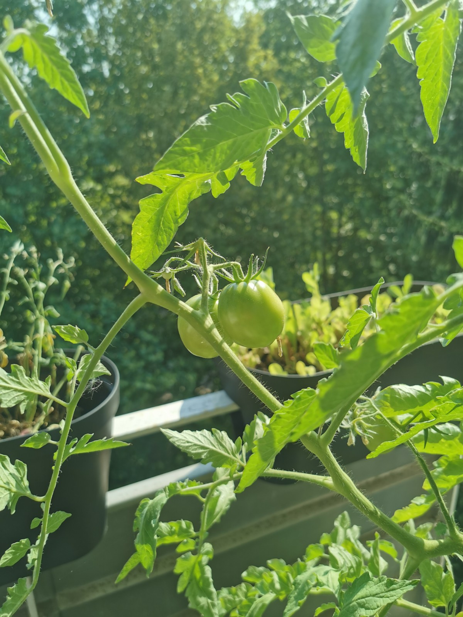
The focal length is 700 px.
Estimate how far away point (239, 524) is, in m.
0.882
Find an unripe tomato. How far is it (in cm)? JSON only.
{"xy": [250, 313], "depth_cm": 50.5}
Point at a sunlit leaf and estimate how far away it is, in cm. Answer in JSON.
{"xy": [227, 132], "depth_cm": 43.1}
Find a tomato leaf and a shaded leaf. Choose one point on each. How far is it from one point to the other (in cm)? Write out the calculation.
Tomato leaf: at (342, 381), depth ≈ 36.1 cm
Shaded leaf: at (206, 446), depth ≈ 59.0 cm
Offset in the image plane ≈ 11.1 cm
Depth offset = 59.0 - 36.1 = 22.9 cm
Total distance = √(offset in the image plane² + depth offset²) = √(11.1² + 22.9²) = 25.4 cm
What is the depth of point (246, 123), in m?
0.438
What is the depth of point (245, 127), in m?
0.438
